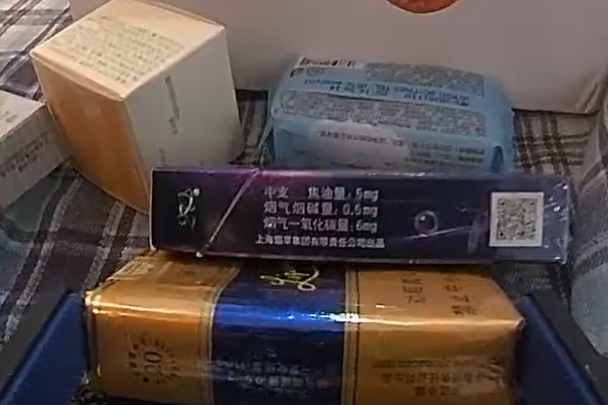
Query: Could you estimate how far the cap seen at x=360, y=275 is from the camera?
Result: Not in the image
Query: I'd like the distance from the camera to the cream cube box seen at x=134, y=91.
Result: 6.5 in
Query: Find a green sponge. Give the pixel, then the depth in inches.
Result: Not found
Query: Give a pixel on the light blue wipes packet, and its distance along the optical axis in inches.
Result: x=393, y=116, 7.3 in
